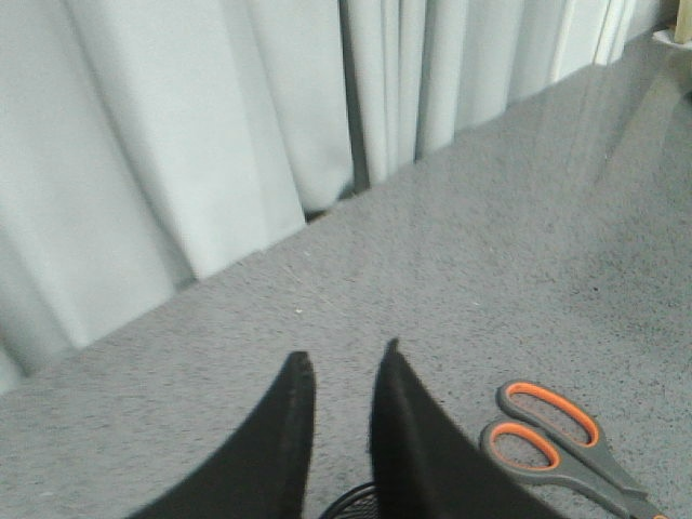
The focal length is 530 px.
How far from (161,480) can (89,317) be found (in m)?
0.149

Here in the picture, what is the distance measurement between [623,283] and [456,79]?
0.306 m

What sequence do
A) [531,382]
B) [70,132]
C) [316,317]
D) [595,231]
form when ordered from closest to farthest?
[70,132] → [531,382] → [316,317] → [595,231]

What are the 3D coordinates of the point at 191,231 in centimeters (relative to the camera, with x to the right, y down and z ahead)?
(-13.6, -0.5, 46.8)

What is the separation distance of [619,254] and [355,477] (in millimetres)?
336

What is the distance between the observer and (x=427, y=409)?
8.7 centimetres

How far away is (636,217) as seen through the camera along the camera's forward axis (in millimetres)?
562

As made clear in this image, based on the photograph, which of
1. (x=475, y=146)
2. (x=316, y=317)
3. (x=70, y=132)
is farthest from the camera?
(x=475, y=146)

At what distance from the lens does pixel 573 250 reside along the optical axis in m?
0.521

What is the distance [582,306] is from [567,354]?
6.0 centimetres

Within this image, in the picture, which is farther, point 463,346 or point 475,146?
point 475,146

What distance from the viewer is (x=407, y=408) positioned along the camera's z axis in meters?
0.087

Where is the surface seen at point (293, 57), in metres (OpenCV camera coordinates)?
(-0.049, -0.167, 0.496)

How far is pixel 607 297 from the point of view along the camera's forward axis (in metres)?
0.470

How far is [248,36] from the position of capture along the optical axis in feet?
1.340

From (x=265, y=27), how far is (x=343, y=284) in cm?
23.6

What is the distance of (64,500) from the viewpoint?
33.9 cm

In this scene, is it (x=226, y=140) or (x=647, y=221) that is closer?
(x=226, y=140)

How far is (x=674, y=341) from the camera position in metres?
0.430

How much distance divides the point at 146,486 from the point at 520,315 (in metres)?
0.312

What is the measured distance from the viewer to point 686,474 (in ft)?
1.129

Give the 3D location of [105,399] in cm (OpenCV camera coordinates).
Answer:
(-17.7, 11.9, 39.5)
